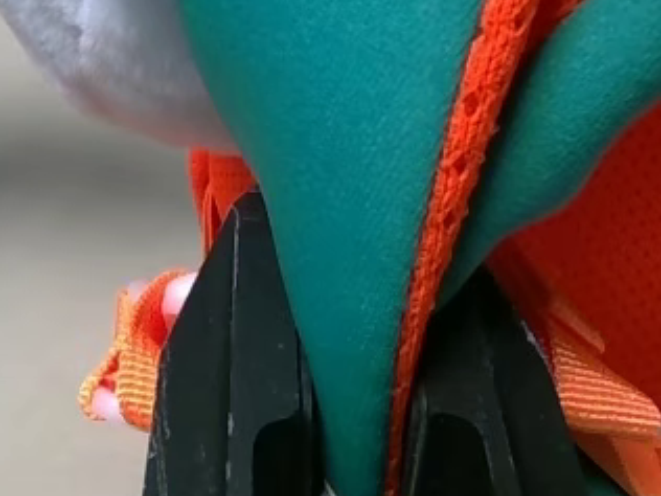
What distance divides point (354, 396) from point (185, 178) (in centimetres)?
28.4

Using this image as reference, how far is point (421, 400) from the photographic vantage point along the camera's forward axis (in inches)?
3.09

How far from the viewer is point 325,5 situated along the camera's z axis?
0.070 m

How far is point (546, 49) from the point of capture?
2.64 inches

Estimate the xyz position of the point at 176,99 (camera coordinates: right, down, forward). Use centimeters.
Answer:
(-2.1, -2.0, 10.8)

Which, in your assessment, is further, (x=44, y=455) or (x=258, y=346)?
(x=44, y=455)

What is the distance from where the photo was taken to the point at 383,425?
0.258 ft

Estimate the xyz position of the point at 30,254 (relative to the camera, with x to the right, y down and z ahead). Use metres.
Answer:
(-0.120, 0.003, 0.321)

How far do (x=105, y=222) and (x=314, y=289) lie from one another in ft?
0.886

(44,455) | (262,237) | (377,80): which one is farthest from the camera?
(44,455)

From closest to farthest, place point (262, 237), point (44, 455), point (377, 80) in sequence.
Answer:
point (377, 80) < point (262, 237) < point (44, 455)

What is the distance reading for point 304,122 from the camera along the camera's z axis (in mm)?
75

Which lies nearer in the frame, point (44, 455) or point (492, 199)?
point (492, 199)

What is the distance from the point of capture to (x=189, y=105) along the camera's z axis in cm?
10.9

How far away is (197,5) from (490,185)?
3.4 centimetres

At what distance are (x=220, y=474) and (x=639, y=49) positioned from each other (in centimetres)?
4.9

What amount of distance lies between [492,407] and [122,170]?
300mm

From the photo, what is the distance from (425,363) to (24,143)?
32.8 centimetres

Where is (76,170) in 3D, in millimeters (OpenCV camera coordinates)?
(-112, -34, 355)

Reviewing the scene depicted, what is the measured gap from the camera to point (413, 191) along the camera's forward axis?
7.1cm

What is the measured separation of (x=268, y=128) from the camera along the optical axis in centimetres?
7.8

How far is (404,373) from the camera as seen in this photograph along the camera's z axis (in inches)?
3.06
